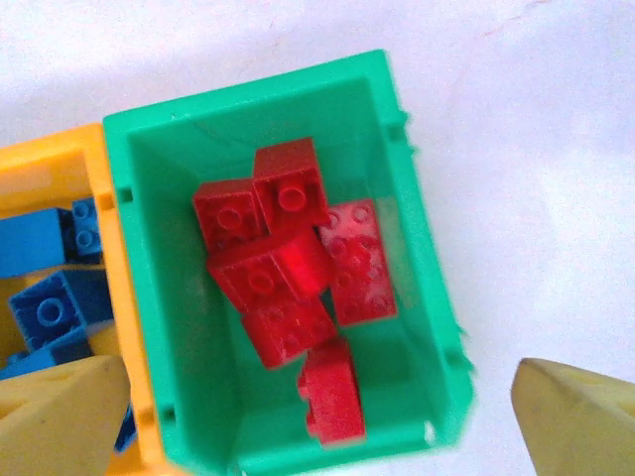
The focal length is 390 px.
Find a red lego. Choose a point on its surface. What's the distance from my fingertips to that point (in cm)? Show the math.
Where the fingertips would meet: at (321, 377), depth ≈ 9.4 cm
Red lego: at (327, 382), depth ≈ 15.9 cm
Ahead = object depth - fingertip depth = 15.9 - 9.4 = 6.5 cm
Right of the fingertips ≈ 0.4 cm
Down from the fingertips ≈ 2.5 cm
Distance = √(ahead² + right² + down²) = √(6.5² + 0.4² + 2.5²) = 7.0 cm
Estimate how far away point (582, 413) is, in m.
0.07
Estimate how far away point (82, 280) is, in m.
0.20
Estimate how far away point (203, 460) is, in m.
0.16
